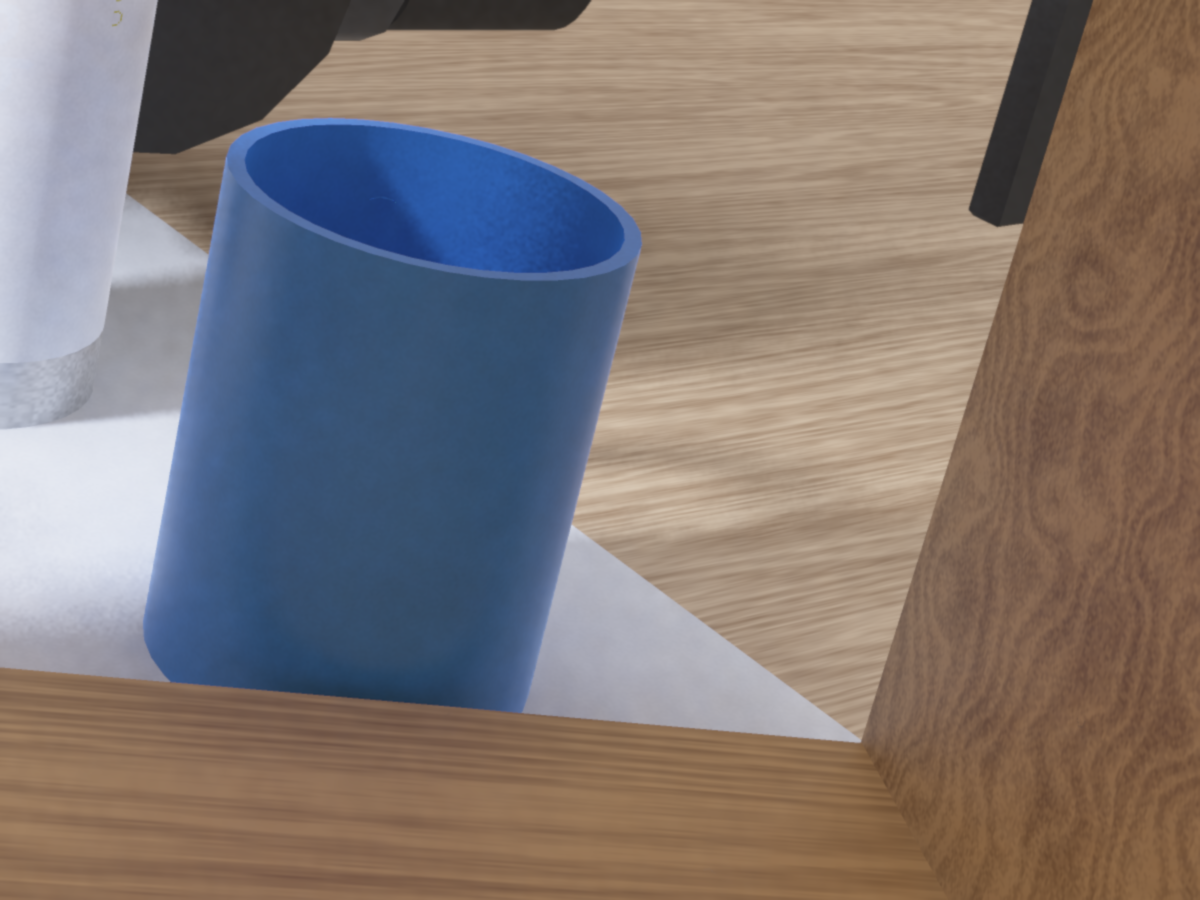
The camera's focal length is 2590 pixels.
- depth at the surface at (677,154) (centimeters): 80.7
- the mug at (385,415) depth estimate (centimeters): 41.8
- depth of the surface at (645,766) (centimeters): 43.5
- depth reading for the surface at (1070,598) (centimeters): 39.0
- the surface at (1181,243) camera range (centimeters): 37.0
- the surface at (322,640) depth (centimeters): 43.5
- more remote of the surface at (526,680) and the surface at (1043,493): surface at (526,680)
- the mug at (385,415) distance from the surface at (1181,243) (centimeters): 12.9
